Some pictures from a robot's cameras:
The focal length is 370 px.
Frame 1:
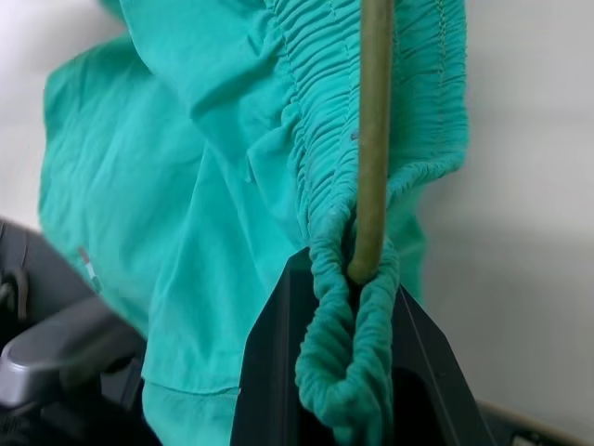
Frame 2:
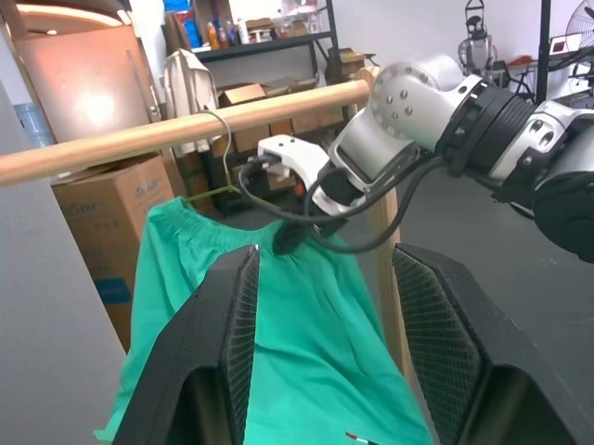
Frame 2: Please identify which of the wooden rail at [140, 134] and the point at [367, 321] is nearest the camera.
the wooden rail at [140, 134]
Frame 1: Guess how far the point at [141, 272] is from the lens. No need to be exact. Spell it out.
twenty centimetres
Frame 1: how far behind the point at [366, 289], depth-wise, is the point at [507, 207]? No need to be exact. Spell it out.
ten centimetres
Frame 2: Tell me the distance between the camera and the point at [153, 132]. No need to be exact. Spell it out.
thirty-three centimetres
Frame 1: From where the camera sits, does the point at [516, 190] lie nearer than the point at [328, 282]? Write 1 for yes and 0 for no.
0
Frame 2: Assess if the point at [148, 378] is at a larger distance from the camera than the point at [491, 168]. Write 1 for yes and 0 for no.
0
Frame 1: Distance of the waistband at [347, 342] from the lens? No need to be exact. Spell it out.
six centimetres
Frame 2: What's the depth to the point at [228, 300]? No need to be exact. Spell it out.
seven centimetres
